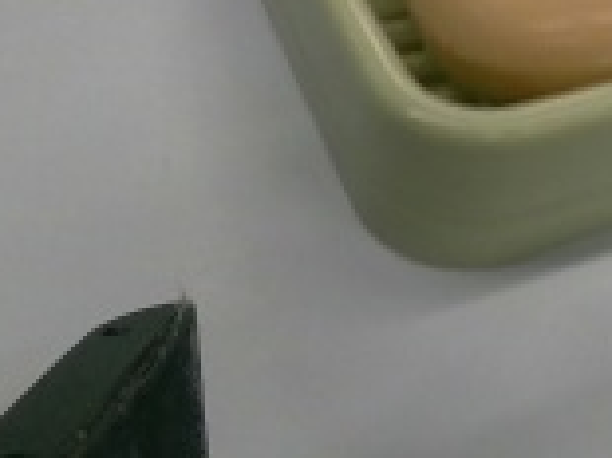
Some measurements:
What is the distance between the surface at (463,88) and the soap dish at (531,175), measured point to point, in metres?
0.022 m.
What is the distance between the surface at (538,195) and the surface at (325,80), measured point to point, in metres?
0.046 m.
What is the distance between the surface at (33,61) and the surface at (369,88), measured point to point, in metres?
0.083 m.
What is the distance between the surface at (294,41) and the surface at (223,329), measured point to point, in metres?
0.062 m.
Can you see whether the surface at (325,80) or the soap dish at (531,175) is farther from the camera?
The surface at (325,80).
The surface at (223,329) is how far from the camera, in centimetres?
14.8 cm.
